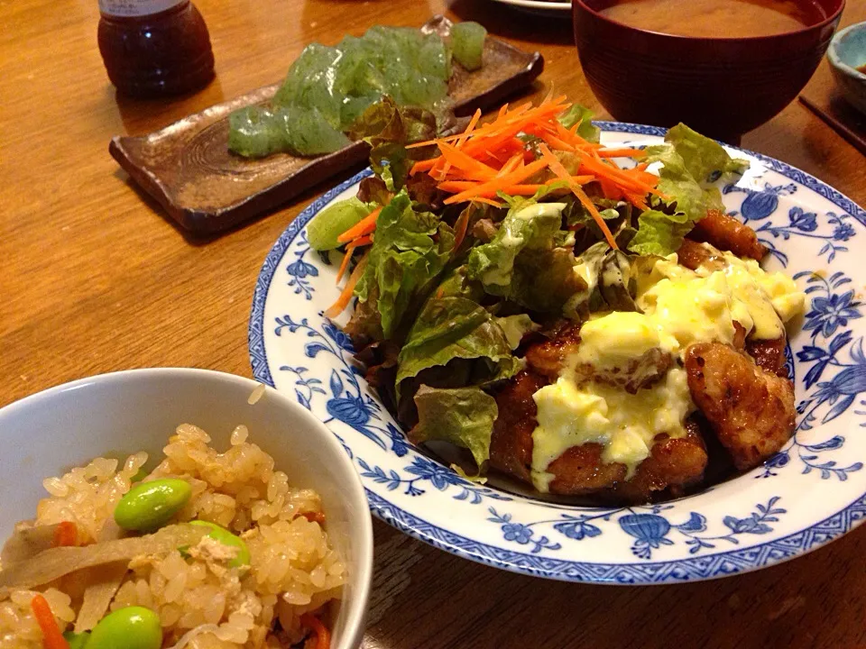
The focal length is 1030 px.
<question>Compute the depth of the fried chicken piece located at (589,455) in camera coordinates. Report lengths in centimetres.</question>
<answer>35.6</answer>
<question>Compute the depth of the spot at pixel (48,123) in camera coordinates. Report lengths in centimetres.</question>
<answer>63.4</answer>
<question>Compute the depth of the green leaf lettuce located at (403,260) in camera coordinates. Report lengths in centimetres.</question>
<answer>38.5</answer>
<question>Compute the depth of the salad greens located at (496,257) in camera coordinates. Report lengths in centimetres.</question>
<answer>37.4</answer>
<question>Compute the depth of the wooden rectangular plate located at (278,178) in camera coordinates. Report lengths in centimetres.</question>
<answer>55.0</answer>
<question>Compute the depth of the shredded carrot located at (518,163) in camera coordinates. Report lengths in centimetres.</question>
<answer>40.3</answer>
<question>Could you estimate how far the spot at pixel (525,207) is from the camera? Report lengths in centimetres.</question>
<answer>38.2</answer>
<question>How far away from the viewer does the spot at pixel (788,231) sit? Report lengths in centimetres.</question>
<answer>43.3</answer>
